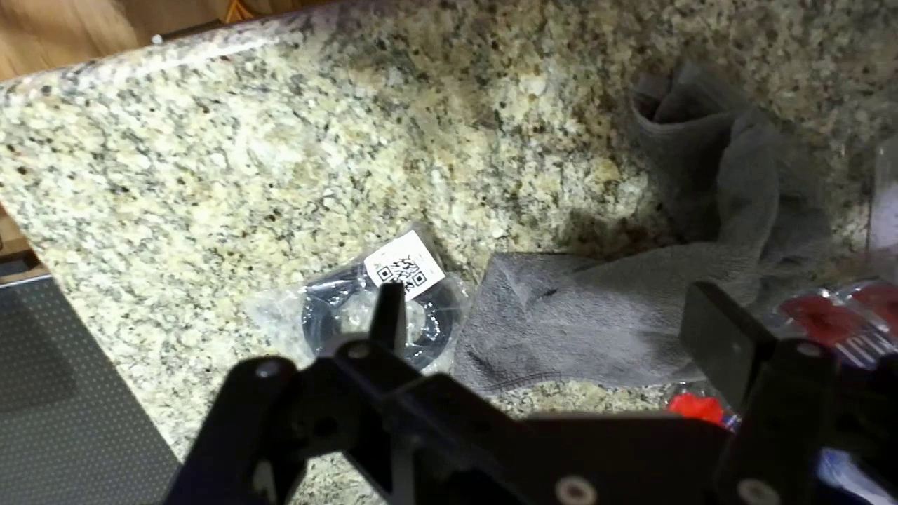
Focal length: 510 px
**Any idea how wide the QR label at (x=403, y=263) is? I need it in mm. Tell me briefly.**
The QR label at (x=403, y=263) is roughly 49 mm across.

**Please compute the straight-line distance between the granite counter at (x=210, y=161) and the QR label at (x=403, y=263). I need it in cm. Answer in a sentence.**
The distance of the granite counter at (x=210, y=161) from the QR label at (x=403, y=263) is about 16.8 cm.

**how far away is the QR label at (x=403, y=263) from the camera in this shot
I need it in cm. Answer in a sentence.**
In camera coordinates, the QR label at (x=403, y=263) has a depth of 41.7 cm.

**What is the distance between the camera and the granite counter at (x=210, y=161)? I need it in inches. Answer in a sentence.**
The granite counter at (x=210, y=161) is at a depth of 15.6 in.

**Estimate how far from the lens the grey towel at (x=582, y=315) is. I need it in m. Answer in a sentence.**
The grey towel at (x=582, y=315) appears at a camera distance of 0.383 m.

